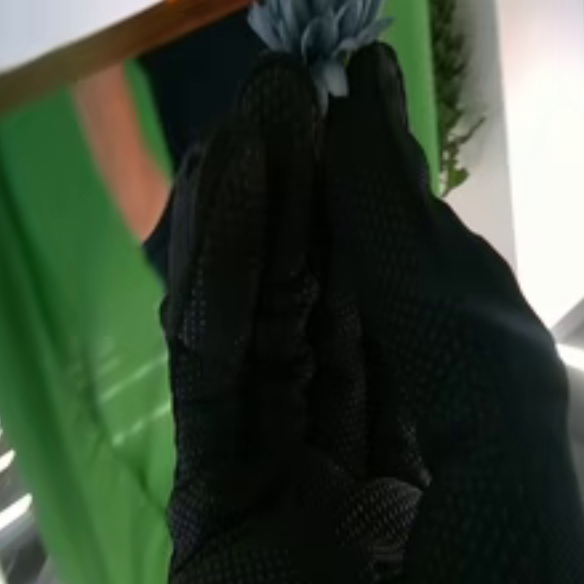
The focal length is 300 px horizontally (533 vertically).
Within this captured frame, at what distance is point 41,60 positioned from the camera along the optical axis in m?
0.248

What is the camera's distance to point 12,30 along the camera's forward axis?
8.29 inches

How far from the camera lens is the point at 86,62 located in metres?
0.278

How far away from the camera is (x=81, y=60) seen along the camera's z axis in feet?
0.893

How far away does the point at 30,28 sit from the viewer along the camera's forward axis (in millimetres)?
215

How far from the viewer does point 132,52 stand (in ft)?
0.989

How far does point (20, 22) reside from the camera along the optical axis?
0.208 meters

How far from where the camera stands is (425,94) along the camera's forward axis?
4.498 ft

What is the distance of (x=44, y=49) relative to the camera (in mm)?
238
